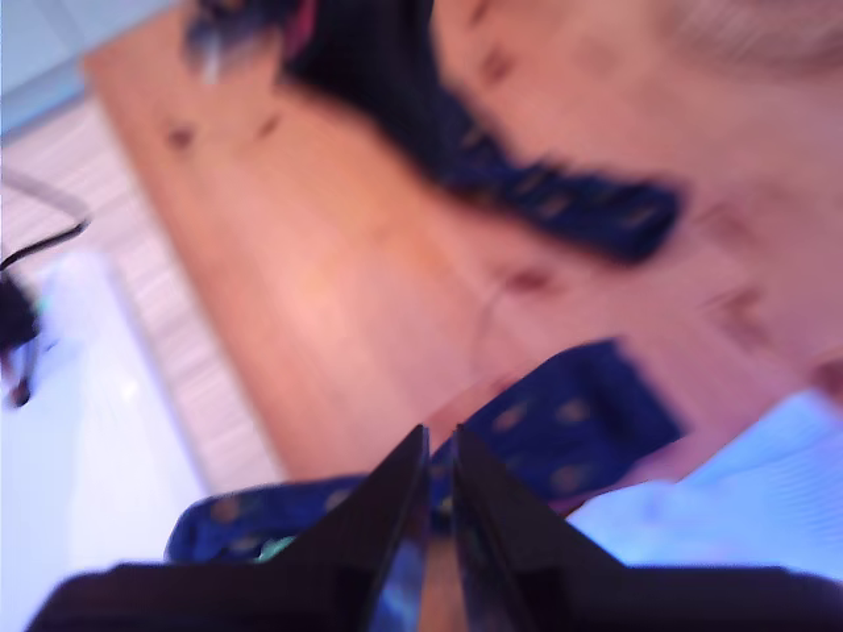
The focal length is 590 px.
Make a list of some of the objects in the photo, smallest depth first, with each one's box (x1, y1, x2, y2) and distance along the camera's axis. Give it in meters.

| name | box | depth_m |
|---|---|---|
| dark blue patterned cloth | [186, 0, 681, 262] | 0.235 |
| light blue cloth | [569, 392, 843, 581] | 0.308 |
| dark blue patterned cloth | [167, 341, 681, 562] | 0.346 |
| white board | [0, 253, 207, 632] | 0.376 |

